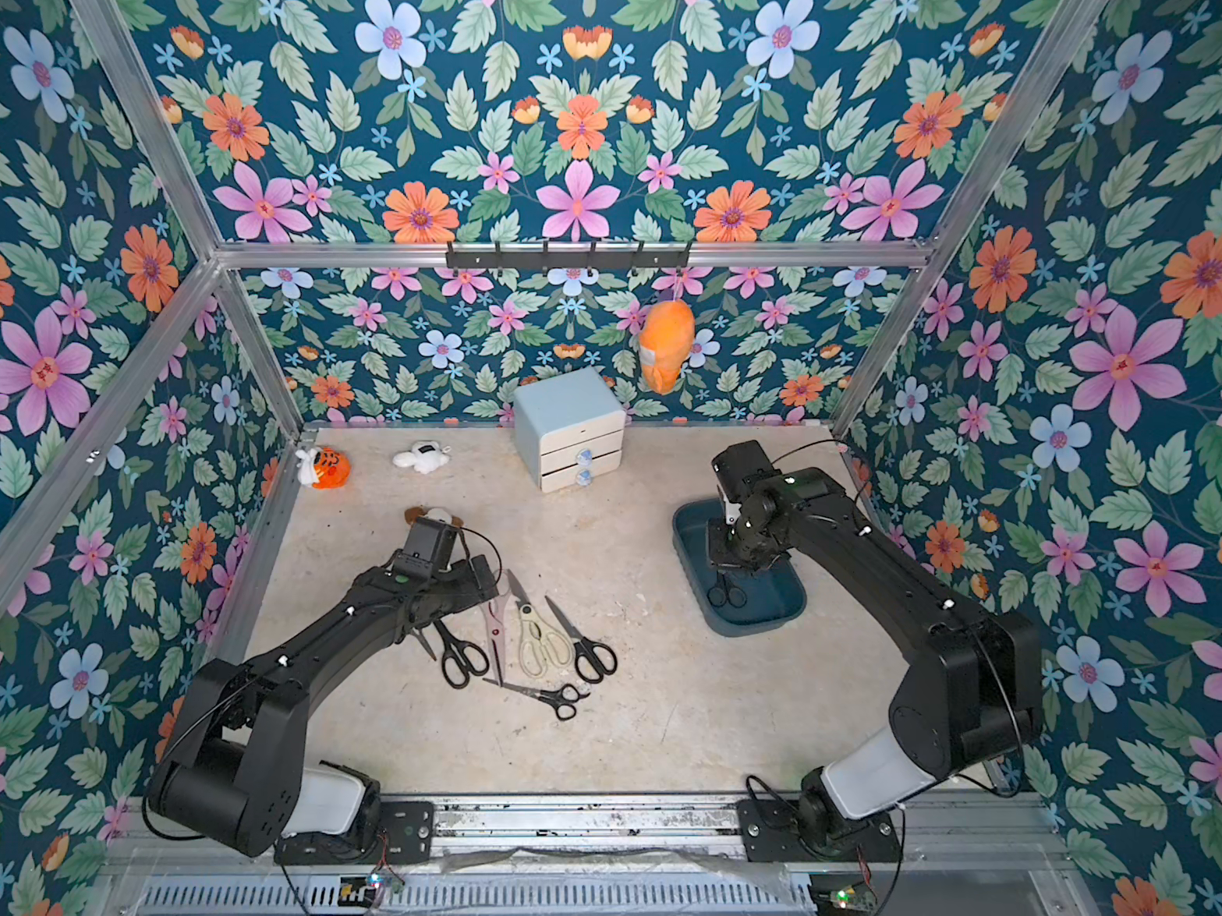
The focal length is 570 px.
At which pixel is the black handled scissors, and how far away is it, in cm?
(594, 661), 90.2 cm
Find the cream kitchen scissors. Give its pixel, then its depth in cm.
(540, 641), 91.6 cm
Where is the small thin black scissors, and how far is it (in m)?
(564, 699), 0.861 m
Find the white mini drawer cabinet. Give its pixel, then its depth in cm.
(569, 426), 101.0 cm
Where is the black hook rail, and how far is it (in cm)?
(497, 259), 93.6 cm
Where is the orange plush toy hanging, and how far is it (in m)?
(668, 336), 0.983 m
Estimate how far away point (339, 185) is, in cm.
87.7
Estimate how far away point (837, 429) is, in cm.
124.8
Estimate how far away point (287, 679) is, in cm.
46.8
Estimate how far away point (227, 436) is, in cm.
104.4
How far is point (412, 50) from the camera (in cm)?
74.0
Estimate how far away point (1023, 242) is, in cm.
80.0
